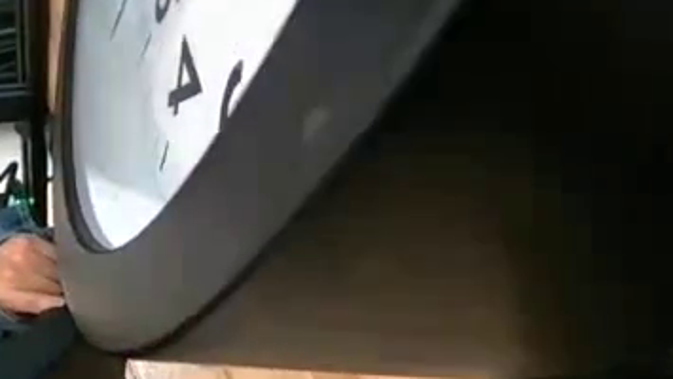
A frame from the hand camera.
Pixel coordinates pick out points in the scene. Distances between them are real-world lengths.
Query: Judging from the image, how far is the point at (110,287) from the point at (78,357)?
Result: 0.012 m
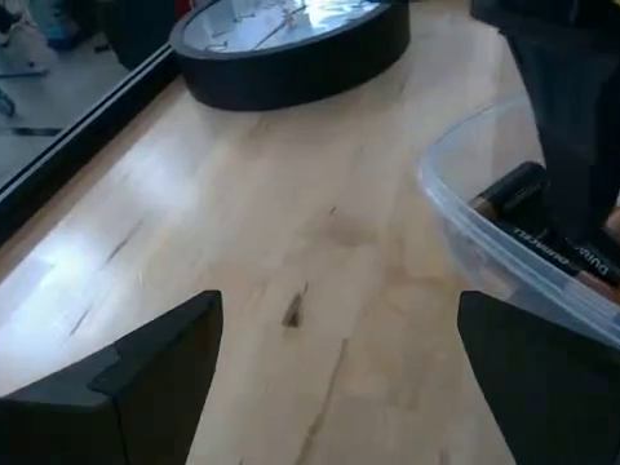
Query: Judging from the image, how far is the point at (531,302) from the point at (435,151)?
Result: 0.108 m
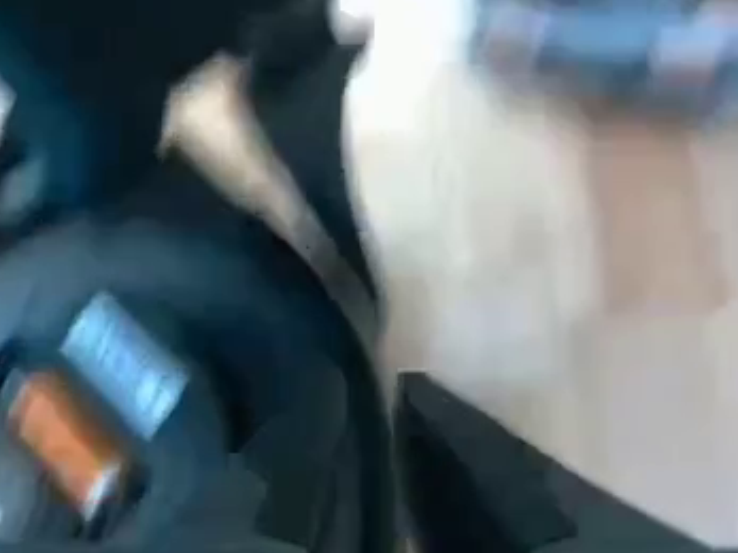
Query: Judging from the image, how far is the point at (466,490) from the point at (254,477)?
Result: 0.022 m
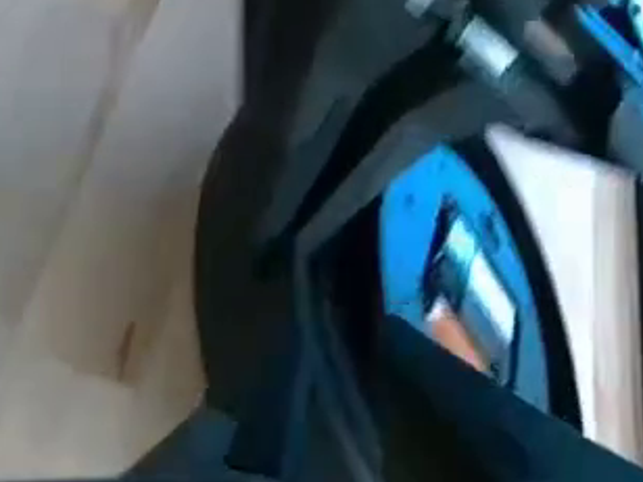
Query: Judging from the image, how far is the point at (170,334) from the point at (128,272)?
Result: 0.026 m
